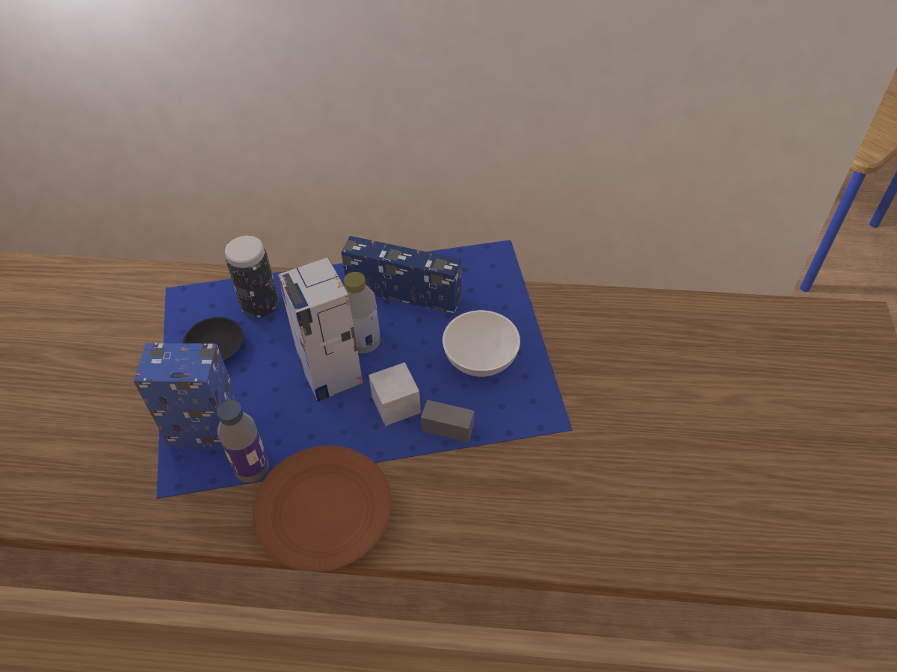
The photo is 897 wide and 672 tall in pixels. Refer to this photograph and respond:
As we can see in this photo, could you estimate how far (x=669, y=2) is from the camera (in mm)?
1307

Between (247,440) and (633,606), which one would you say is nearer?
(247,440)

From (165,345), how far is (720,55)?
0.990 m

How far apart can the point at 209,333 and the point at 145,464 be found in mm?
234

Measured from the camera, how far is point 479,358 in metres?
1.253

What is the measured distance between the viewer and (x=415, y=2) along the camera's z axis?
134.5 centimetres

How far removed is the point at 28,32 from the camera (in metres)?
1.454

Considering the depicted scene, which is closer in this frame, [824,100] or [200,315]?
[200,315]

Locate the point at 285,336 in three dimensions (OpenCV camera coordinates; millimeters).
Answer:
(-254, 1, 1290)

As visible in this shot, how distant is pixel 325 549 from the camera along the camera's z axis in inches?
41.82

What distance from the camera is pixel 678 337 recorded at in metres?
1.280

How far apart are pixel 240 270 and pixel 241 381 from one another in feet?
0.540

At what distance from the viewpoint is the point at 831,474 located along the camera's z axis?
1128 mm

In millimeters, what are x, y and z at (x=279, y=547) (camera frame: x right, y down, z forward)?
(-215, 269, 1054)

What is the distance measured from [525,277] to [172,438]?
3.018 ft

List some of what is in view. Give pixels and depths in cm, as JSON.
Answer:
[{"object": "bottle", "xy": [241, 442], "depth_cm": 105.5}, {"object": "plate", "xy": [321, 508], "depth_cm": 110.0}]

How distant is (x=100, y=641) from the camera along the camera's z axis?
714 mm

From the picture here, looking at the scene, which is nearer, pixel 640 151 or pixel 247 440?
pixel 247 440
